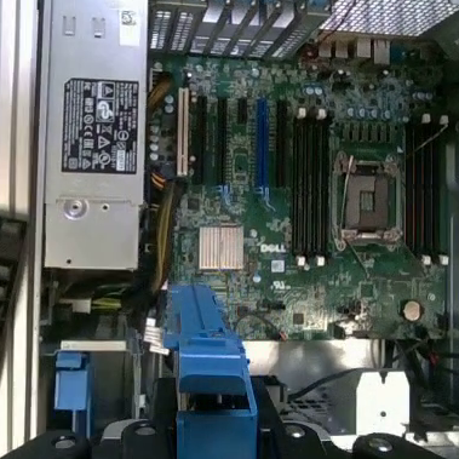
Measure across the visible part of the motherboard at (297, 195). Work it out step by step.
Actual size ≈ 28.5 cm
Endpoints: (296, 63), (300, 338)
Size in the image = sqrt((300 - 296)^2 + (338 - 63)^2) = 275 px
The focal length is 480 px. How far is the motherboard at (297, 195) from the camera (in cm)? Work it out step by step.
Distance = focal length * actual size / size in the image = 480 * 28.5 / 275 = 49.7 cm
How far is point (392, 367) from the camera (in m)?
0.51
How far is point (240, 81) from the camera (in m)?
0.49
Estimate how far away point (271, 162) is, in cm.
49.0
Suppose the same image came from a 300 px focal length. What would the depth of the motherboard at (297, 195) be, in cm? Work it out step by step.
Distance = focal length * actual size / size in the image = 300 * 28.5 / 275 = 31.1 cm
